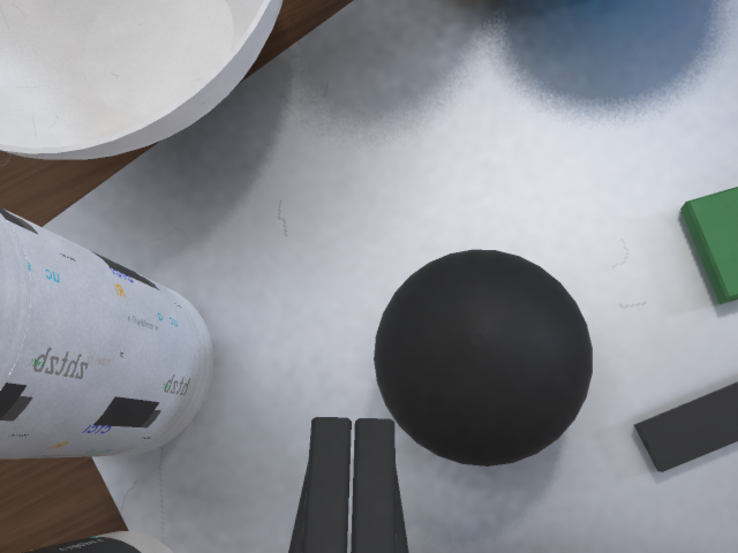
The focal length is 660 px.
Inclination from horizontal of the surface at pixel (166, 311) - 90 degrees
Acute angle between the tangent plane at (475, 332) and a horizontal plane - 6 degrees
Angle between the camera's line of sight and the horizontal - 72 degrees
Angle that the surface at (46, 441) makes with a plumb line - 0 degrees
